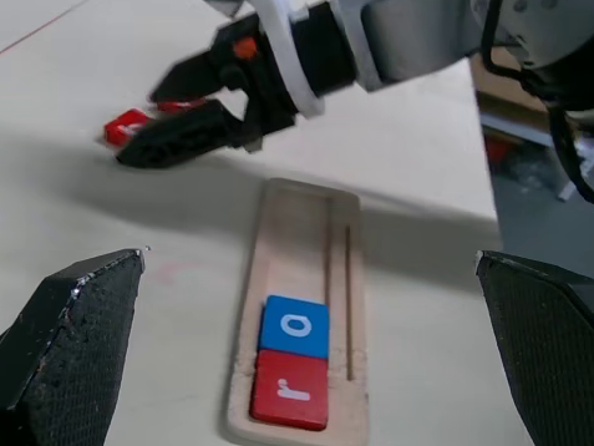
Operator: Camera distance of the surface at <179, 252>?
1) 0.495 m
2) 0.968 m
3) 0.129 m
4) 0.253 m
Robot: 4)
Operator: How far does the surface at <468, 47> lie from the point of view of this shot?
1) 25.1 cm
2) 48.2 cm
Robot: 1)
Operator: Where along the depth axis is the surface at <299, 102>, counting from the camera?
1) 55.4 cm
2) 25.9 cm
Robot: 2)
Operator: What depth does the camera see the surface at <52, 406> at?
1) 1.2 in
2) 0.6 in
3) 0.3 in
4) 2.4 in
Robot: 4)
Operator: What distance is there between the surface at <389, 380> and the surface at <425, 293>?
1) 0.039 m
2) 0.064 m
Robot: 2)
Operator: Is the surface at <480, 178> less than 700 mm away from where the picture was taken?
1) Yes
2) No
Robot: 1)
